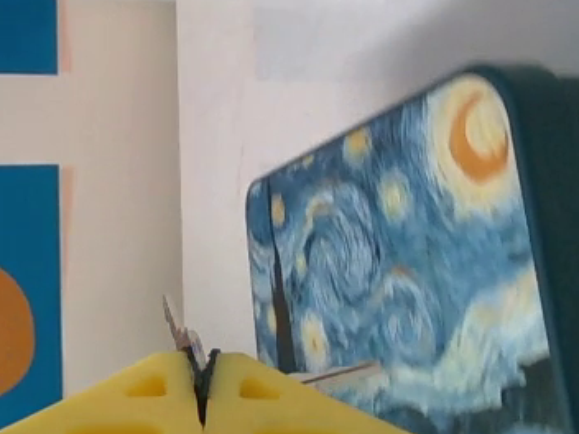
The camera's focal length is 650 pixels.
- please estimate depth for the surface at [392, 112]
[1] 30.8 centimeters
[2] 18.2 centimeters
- [2]
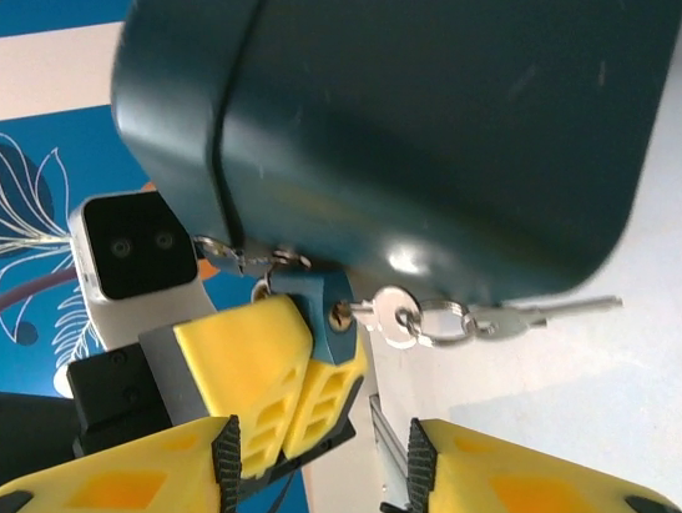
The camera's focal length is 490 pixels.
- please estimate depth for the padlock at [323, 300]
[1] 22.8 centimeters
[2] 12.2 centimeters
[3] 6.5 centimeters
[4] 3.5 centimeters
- [2]
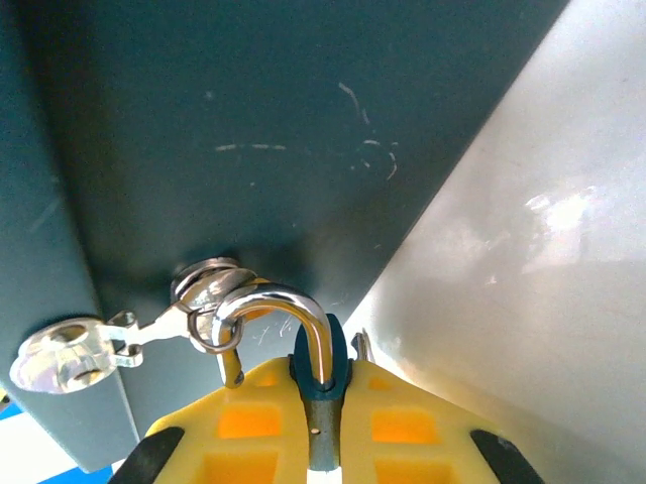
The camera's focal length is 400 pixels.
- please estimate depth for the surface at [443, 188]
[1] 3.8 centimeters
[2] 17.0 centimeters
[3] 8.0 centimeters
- [3]
